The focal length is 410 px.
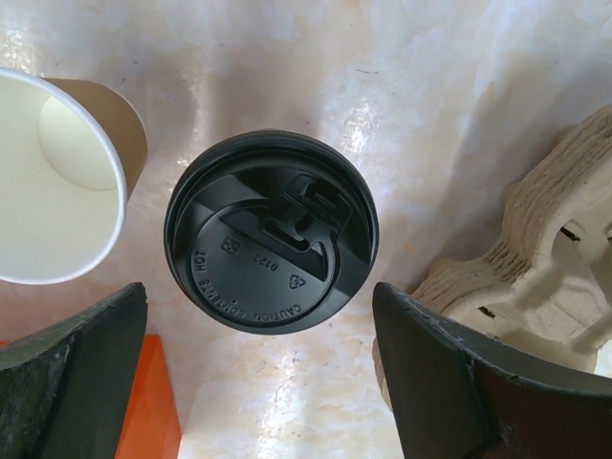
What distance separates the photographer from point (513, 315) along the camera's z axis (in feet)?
0.78

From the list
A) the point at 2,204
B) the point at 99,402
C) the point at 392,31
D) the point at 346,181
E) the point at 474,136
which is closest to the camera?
the point at 99,402

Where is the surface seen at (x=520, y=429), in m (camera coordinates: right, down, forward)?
(0.033, 0.031, 0.067)

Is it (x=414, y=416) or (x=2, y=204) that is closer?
(x=414, y=416)

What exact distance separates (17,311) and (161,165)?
157 mm

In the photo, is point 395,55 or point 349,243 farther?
point 395,55

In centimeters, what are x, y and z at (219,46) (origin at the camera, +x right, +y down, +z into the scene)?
(-4.7, -10.0, 22.1)

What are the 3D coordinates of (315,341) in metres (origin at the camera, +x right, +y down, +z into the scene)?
(0.006, 0.085, 0.313)

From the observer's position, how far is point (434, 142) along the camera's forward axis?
25.6cm

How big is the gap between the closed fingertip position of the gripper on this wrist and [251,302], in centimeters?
2.6

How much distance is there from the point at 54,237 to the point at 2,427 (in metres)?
0.15

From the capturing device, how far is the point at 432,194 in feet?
0.89

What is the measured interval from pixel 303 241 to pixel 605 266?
20.1 cm

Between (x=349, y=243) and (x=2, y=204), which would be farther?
(x=2, y=204)

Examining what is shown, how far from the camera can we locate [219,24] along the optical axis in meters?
0.22

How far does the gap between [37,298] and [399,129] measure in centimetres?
26.8

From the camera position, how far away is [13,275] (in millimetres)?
166

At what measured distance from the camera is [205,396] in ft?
1.07

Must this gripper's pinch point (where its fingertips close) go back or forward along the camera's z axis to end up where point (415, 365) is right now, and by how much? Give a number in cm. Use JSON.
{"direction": "back", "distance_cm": 3.9}

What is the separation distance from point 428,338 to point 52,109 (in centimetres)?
23.3

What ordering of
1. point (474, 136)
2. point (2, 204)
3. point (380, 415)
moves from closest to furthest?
point (2, 204) → point (474, 136) → point (380, 415)

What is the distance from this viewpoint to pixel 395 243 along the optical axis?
0.929ft

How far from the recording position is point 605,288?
0.816 ft

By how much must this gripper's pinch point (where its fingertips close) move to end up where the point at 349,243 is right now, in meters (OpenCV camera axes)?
(0.033, -0.016, 0.015)

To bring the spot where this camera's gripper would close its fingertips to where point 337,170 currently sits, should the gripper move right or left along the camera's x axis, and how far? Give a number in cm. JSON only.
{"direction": "right", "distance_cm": 2.8}

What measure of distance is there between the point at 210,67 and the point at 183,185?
10.3cm

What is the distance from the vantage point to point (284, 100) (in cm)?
23.7
